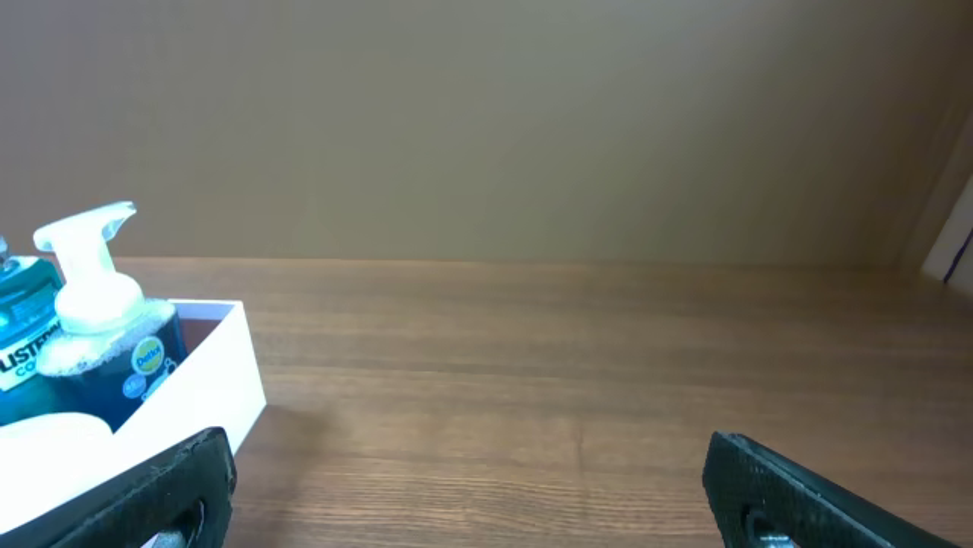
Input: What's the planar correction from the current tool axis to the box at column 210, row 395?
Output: left by 17.2 centimetres, down by 12.7 centimetres
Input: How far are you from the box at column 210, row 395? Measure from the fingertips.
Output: around 27.6 centimetres
